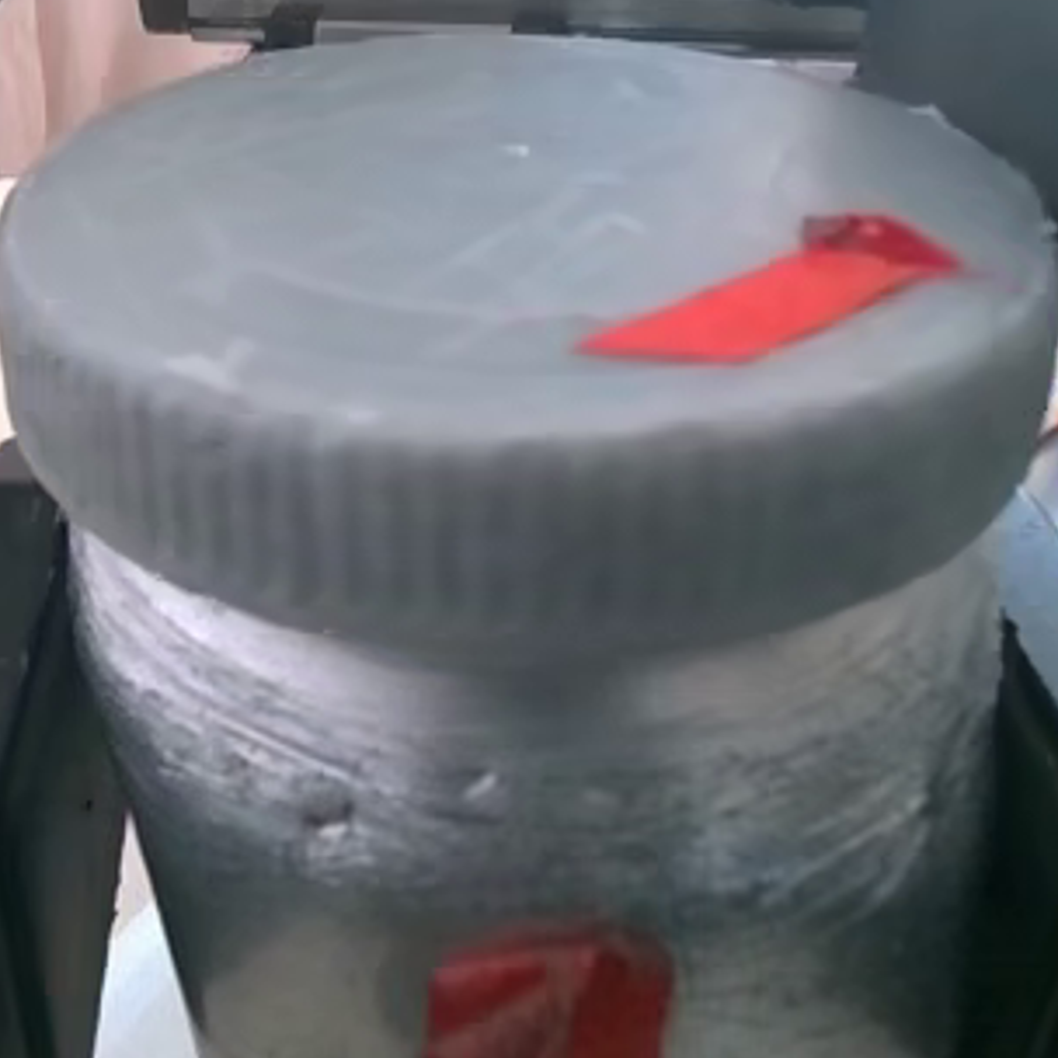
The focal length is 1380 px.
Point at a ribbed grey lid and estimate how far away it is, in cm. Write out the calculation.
Position in the image: (297, 287)
Edge pixels: (1, 341), (1052, 341)
Span in pixels = 1052 - 1 = 1051 px
True span ≈ 4.5 cm
Distance from the camera = focal length × true span / span in pixels = 1380 × 4.5 / 1051 = 5.9 cm
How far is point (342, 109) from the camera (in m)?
0.072
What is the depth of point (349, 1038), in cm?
6.7
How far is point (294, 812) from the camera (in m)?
0.062
